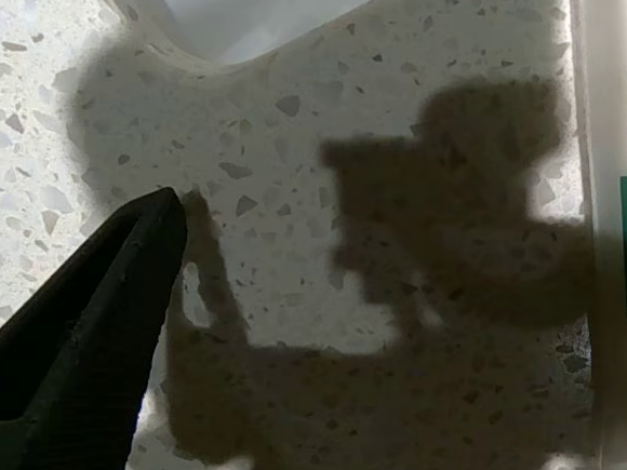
How far off is point (528, 145) from whoever took this picture, in cm? Number only. -> 12.7
Camera distance of point (437, 186), in cm? Number only. -> 13.2
Tell me the distance between the camera and point (449, 197). [cm] Number only. -> 13.3
Give the depth of point (52, 107) relative to the camera. [cm] Number only. -> 13.7
distance camera point (360, 180)
[cm] Number only. -> 13.4
So how far away from us is point (554, 460) in this picture, in cm? Number only. -> 15.0
